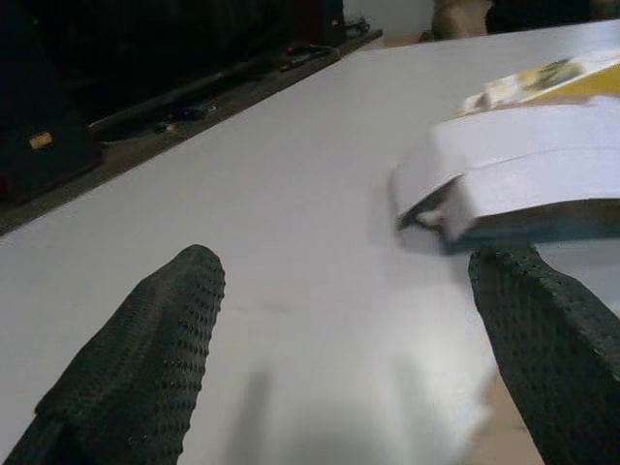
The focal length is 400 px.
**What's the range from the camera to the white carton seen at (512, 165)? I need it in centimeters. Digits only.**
25.9

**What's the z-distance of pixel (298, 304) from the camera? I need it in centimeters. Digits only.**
27.4

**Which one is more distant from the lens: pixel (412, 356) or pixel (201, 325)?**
pixel (412, 356)

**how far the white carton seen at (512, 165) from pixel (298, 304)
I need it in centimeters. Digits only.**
17.0

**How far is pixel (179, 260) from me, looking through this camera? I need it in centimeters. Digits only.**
8.6

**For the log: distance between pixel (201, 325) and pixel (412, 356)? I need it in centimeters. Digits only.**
16.2

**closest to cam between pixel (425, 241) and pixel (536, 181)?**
pixel (536, 181)

